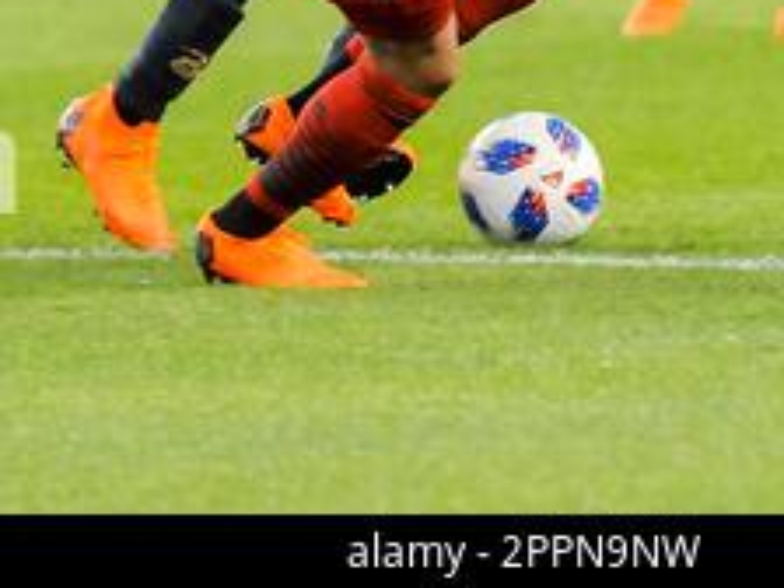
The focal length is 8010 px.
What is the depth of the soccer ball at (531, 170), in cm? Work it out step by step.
Edges: (457, 178), (604, 178)
Actual span: about 30.0 cm
Span in pixels = 604 - 457 = 147 px
Distance from the camera = focal length * actual span / span in pixels = 8010 * 30.0 / 147 = 1634.7 cm
